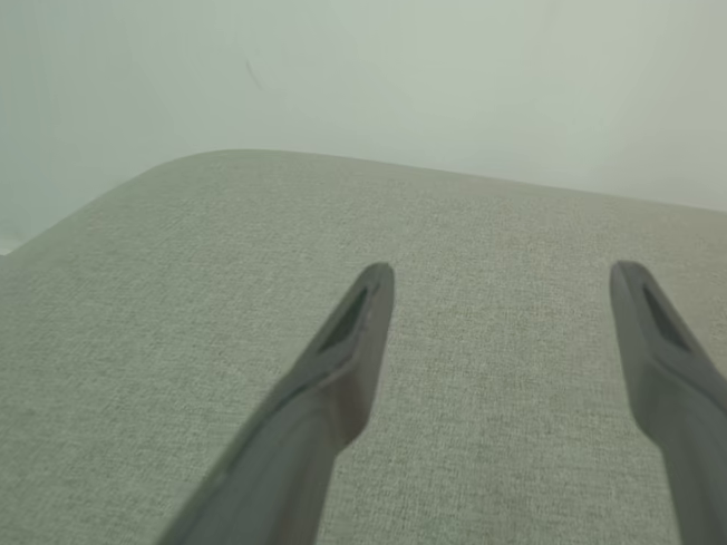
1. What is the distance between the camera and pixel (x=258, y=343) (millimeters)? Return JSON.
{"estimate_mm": 279}
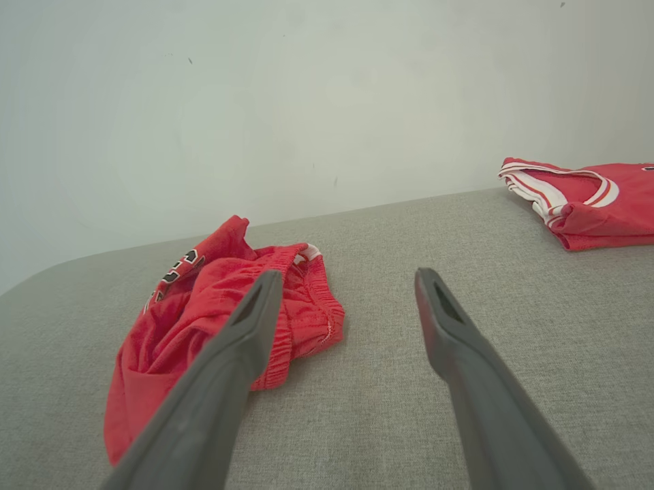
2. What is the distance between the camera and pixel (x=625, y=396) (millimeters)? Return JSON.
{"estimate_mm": 156}
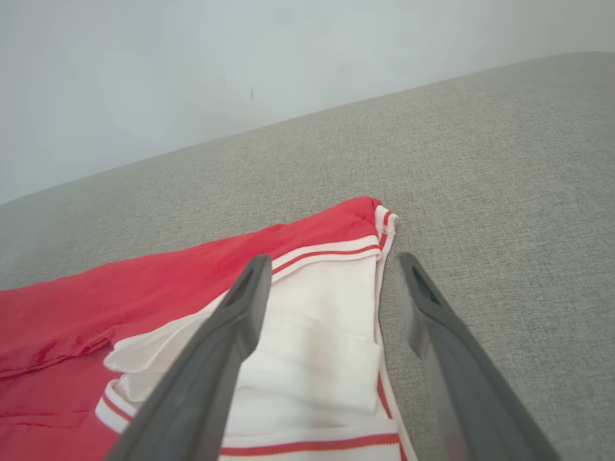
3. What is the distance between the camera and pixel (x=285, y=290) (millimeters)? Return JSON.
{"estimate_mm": 181}
